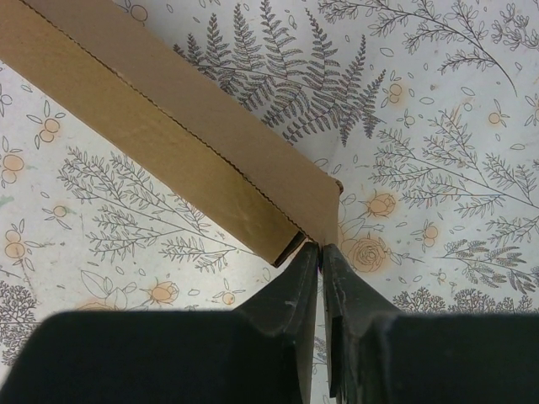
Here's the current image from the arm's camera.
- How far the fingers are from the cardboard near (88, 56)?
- about 126 mm
